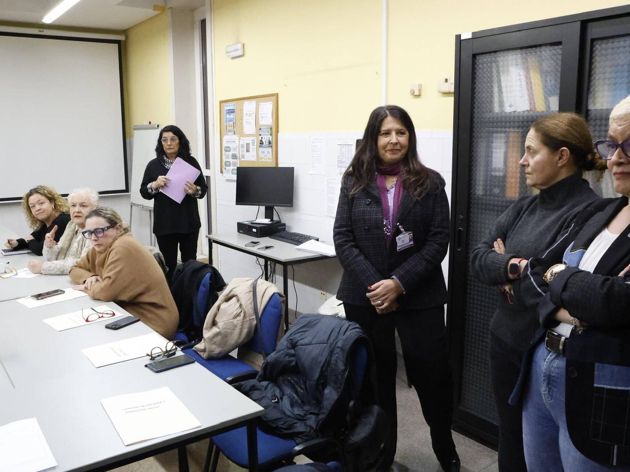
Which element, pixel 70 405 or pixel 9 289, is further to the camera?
pixel 9 289

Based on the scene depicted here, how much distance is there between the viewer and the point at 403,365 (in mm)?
3827

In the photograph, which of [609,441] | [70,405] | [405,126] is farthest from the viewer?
[405,126]

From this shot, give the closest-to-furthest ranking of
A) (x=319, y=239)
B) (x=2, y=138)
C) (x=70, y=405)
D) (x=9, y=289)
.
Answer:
(x=70, y=405)
(x=9, y=289)
(x=319, y=239)
(x=2, y=138)

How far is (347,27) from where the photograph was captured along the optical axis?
3.93 metres

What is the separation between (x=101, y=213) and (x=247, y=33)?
2765 mm

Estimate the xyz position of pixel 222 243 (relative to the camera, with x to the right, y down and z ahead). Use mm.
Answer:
(-727, 61, 4415)

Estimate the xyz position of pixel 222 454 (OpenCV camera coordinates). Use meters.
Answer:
(-0.45, 1.06, 2.72)

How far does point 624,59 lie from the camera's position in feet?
7.04

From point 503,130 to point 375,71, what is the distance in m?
1.39

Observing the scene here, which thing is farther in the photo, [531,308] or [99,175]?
[99,175]

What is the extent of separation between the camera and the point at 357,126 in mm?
3935

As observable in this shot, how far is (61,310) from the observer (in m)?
2.68

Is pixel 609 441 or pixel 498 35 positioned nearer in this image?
pixel 609 441

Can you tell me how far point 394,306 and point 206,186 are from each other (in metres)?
3.13

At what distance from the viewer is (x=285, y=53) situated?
4595 millimetres

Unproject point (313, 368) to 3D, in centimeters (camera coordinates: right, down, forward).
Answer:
(-1, 47, 202)

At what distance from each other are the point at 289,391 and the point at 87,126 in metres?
6.30

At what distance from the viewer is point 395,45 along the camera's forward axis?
3548 mm

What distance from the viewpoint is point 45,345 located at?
221 centimetres

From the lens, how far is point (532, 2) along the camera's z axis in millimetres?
2770

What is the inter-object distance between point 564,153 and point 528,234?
0.28 metres

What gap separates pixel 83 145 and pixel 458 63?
5.95m
